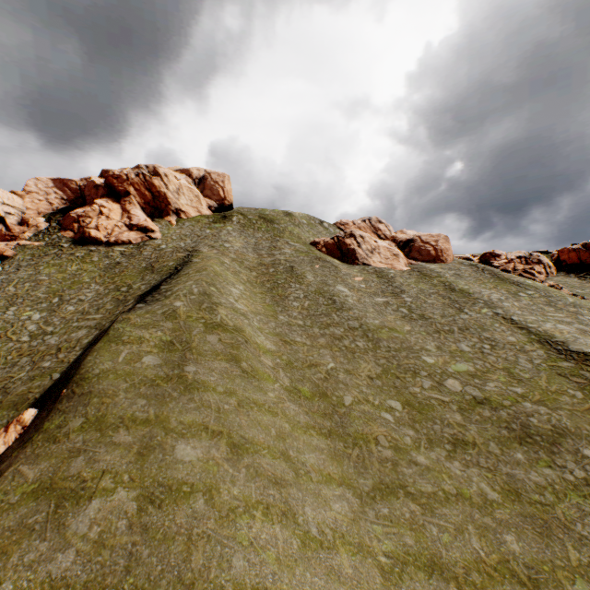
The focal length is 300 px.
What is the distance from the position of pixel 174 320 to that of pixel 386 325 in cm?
2077

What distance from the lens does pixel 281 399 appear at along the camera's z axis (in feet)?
64.3

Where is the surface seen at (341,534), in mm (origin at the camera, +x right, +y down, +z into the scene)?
(1970, 10124, 12484)

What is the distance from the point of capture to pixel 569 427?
759 inches

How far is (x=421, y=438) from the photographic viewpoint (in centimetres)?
1892

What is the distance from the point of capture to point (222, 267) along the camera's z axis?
36562 mm

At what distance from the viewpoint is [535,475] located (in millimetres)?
16656

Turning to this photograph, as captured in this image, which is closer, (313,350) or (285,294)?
(313,350)

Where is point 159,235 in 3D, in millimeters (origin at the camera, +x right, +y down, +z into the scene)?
(-23393, -10229, 50750)

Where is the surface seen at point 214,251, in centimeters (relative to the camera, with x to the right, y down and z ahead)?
(-1255, -681, 4591)

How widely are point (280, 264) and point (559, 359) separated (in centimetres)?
3337

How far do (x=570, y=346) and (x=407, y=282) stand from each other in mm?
19427

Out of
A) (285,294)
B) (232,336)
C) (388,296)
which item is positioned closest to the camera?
(232,336)

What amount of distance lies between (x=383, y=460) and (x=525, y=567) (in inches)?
270

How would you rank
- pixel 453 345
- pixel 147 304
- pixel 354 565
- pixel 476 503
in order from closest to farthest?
pixel 354 565
pixel 476 503
pixel 147 304
pixel 453 345

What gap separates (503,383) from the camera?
23.5 meters

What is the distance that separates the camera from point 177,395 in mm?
16578

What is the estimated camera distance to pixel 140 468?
41.0 feet

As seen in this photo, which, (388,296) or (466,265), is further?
(466,265)

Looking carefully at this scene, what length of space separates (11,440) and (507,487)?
2667 cm

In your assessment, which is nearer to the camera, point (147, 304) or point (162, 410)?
point (162, 410)

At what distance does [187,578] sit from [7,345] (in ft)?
97.1

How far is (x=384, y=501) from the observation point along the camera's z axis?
581 inches
